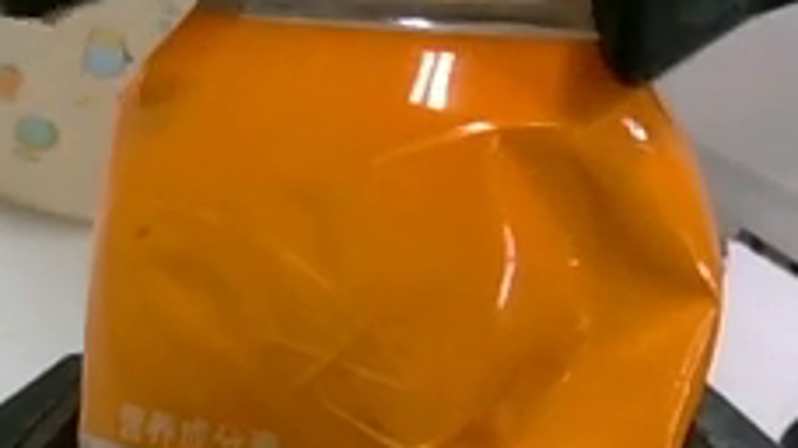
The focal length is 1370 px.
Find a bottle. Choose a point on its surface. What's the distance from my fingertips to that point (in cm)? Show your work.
Where the fingertips would meet: pixel (376, 382), depth ≈ 14.9 cm
Bottle: pixel (400, 320), depth ≈ 9.8 cm
Forward = object depth - fingertip depth = 9.8 - 14.9 = -5.1 cm
Right of the fingertips ≈ 0.4 cm
Down from the fingertips ≈ -1.0 cm
Straight-line distance = √(forward² + right² + down²) = √((-5.1)² + 0.4² + (-1.0)²) = 5.2 cm
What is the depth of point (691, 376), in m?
0.111
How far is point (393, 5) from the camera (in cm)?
10.6
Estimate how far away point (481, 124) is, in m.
0.102
